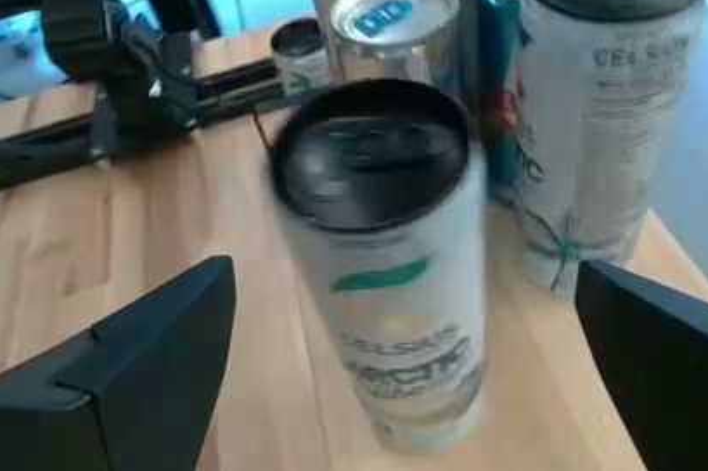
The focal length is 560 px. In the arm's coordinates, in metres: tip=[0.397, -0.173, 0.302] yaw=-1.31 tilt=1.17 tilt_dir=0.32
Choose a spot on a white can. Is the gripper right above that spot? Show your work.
White can: at (383, 283)
Where the gripper would land: below the picture
Gap right in the picture ≈ -0.010 m
Gap up in the picture ≈ 0.019 m
Picture right, in the arm's axes = (cos(yaw), sin(yaw)) = (cos(-1.31), sin(-1.31)) = (0.258, -0.966)
Picture up, in the arm's axes = (-sin(yaw), cos(yaw)) = (0.966, 0.258)
Move = gap right × picture right + gap up × picture up = -0.010 × (0.258, -0.966) + 0.019 × (0.966, 0.258) = (0.016, 0.015) m
Target = tip + move = (0.397, -0.173) + (0.016, 0.015) = (0.413, -0.158) m
Length of the move = √(0.016² + 0.015²) = 0.022 m
Lined up (within 0.02 m)? 0.022 ≥ 0.02, so no
